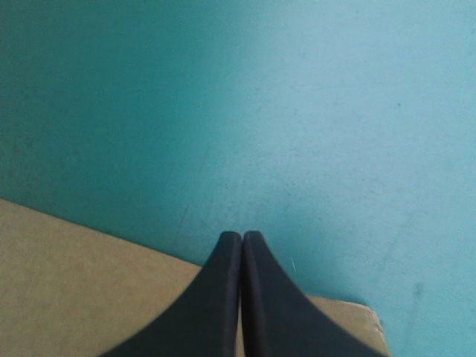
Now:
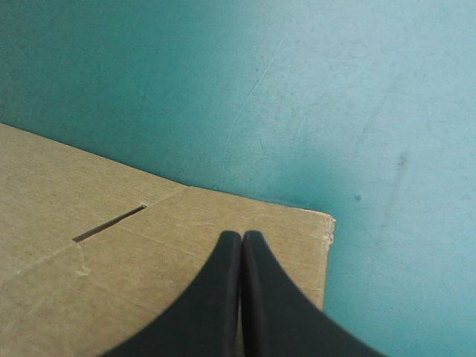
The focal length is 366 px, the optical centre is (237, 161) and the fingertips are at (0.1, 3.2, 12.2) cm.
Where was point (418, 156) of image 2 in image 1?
[431, 287]
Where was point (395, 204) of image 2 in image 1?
[413, 329]
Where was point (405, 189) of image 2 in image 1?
[422, 316]
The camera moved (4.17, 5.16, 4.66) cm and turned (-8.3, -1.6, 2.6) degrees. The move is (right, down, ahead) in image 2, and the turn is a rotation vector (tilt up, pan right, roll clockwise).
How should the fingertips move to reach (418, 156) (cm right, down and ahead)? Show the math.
In image 1: (431, 287)
Lens distortion: small
With the camera's turn undone = (431, 287) rotated by (8.3, 1.6, -2.6) degrees = (441, 223)
Shift in y = 223 − 156 = 67 px
Pixels from centre = 223 − 161 = 62 px
Depth = (focal length × move down − pixels from centre × move ahead) ÷ shift = (366 × 5.16 − 62 × 4.66) ÷ 67 = (1888.56 − 288.92) ÷ 67 = 1599.64 ÷ 67 = 23.9 cm
Right of the camera = (x − centre x) × depth ÷ focal length = (418 − 237) × 23.9 ÷ 366 = 11.8 cm
Down from the camera = (y − centre y) × depth ÷ focal length = (156 − 161) × 23.9 ÷ 366 = -0.3 cm
From the fingertips = (right, down, depth) − fingertips = (11.8, -0.3, 23.9) − (0.1, 3.2, 12.2) = (11.7, -3.5, 11.7) cm
Would closing now pinch that exact spot? no
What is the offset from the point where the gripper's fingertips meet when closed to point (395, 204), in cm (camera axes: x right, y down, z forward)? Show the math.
In image 1: (413, 329)
Lens distortion: small
With the camera's turn undone = (413, 329) rotated by (8.3, 1.6, -2.6) degrees = (422, 262)
Shift in y = 262 − 204 = 58 px
Pixels from centre = 262 − 161 = 101 px
Depth = (focal length × move down − pixels from centre × move ahead) ÷ shift = (366 × 5.16 − 101 × 4.66) ÷ 58 = (1888.56 − 470.66) ÷ 58 = 1417.9 ÷ 58 = 24.4 cm
Right of the camera = (x − centre x) × depth ÷ focal length = (395 − 237) × 24.4 ÷ 366 = 10.5 cm
Down from the camera = (y − centre y) × depth ÷ focal length = (204 − 161) × 24.4 ÷ 366 = 2.9 cm
From the fingertips = (right, down, depth) − fingertips = (10.5, 2.9, 24.4) − (0.1, 3.2, 12.2) = (10.4, -0.3, 12.2) cm
Would closing now pinch that exact spot? no
